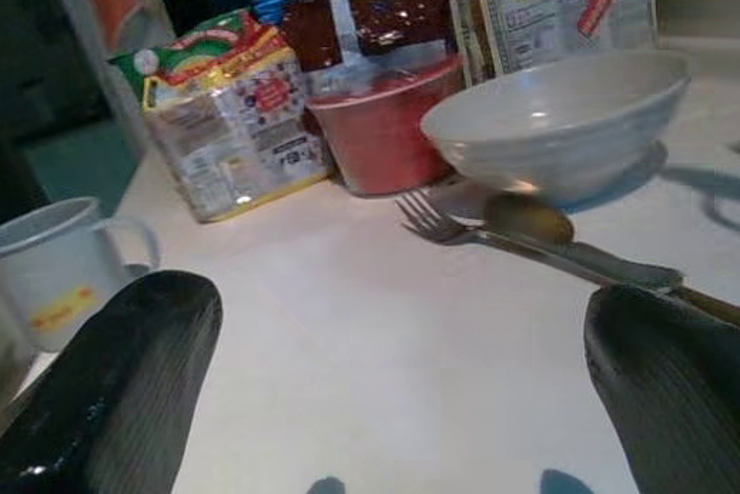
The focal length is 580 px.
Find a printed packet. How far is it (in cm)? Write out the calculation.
Pixel: (224, 110)
Edge pixels: (159, 143), (303, 84)
Size in the image = sqrt((303 - 159)**2 + (143 - 84)**2) = 156 px
Real size ~ 13.3 cm
Distance = focal length * real size / size in the image = 580 * 13.3 / 156 = 49.4 cm
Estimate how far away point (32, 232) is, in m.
0.392
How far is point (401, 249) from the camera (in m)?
0.365
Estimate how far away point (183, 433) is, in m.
0.087
